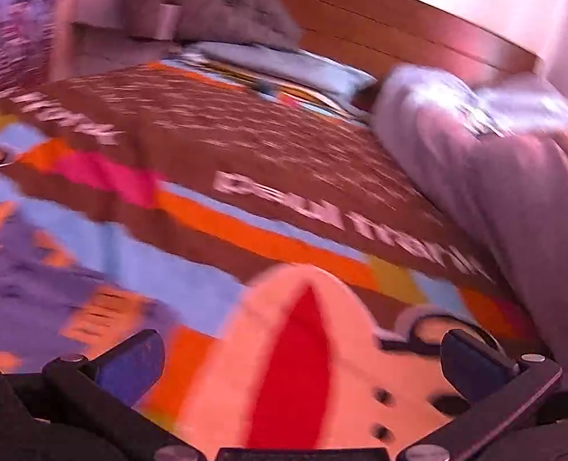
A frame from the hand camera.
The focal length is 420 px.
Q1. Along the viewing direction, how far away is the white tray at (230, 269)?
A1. I can't tell, because I don't see any white tray.

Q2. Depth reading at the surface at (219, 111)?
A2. Roughly 96.5 cm from the viewpoint.

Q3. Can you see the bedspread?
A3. yep

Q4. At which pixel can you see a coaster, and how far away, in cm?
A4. There isn't a coaster in this view.

